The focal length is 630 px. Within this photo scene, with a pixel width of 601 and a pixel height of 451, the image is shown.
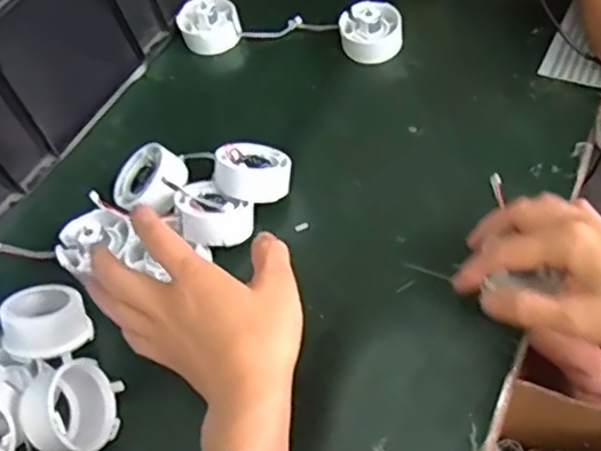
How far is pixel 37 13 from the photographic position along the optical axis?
515mm

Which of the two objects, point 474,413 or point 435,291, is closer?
point 474,413

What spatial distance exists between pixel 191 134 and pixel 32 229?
145 millimetres

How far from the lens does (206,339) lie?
0.33 m

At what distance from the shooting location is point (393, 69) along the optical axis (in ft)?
1.87

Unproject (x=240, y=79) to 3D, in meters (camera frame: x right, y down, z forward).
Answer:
(-0.052, -0.133, 0.612)

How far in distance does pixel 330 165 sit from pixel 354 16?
15.7 centimetres

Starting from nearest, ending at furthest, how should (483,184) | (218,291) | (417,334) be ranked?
(218,291), (417,334), (483,184)

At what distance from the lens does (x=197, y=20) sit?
62.6 centimetres

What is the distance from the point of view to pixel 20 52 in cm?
51.2

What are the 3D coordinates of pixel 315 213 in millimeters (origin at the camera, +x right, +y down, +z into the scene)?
(13, -8, 488)

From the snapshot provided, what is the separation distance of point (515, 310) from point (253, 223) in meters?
0.20

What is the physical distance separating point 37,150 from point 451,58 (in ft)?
1.17

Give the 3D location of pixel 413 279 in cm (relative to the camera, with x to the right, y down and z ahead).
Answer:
(7.9, 3.8, 43.2)

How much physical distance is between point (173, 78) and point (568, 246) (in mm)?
410

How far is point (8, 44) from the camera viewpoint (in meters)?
0.50

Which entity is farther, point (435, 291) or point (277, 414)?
point (435, 291)

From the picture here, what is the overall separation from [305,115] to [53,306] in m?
0.25

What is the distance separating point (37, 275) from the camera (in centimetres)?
50.3

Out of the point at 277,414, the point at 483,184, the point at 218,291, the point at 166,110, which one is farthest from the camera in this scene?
the point at 166,110

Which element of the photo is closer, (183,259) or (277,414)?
(277,414)

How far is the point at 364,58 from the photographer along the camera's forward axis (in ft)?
1.89

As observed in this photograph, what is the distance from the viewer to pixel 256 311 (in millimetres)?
334
